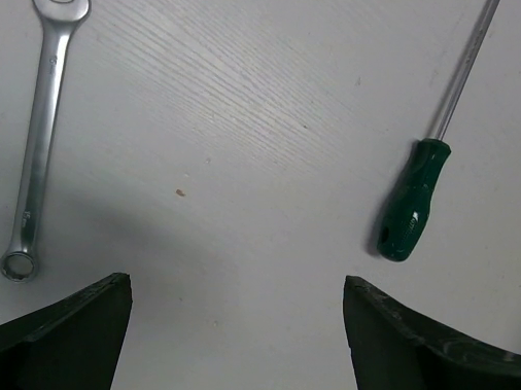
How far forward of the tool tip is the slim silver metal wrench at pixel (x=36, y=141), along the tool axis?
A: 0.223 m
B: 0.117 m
B
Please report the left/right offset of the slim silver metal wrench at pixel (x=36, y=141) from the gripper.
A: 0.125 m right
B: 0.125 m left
B
